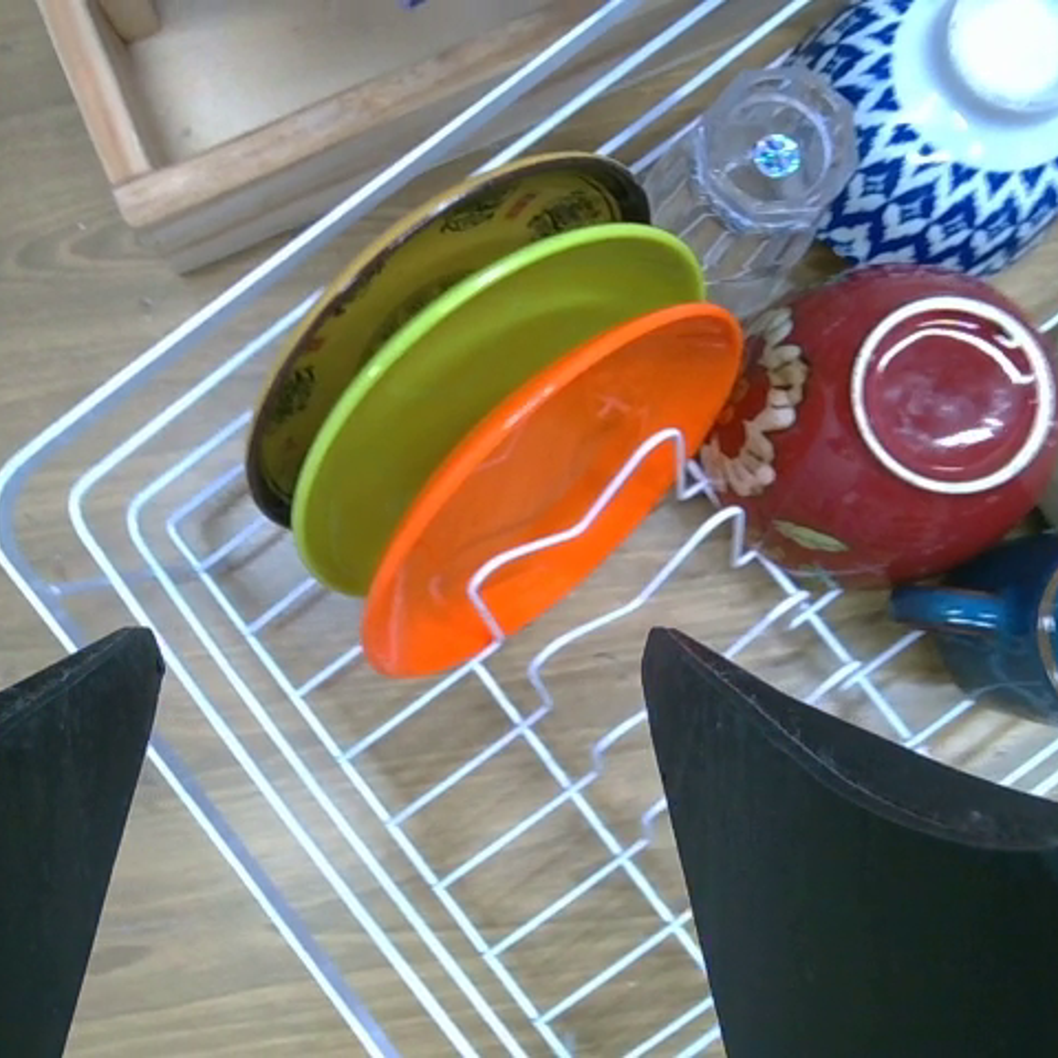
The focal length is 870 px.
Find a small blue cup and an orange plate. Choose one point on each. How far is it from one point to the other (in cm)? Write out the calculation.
Small blue cup: pixel (1030, 622), depth ≈ 25.4 cm
Orange plate: pixel (534, 463), depth ≈ 24.2 cm
Gap across the image ≈ 15.6 cm
Depth gap = 25.4 − 24.2 = 1.2 cm
Total distance = √(gap across the image² + depth gap²) = √(15.6² + 1.2²) = 15.6 cm
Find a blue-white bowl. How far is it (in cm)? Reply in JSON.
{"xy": [986, 100], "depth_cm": 26.8}
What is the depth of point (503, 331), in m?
0.25
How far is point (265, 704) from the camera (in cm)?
34.5
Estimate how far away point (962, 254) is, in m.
0.30
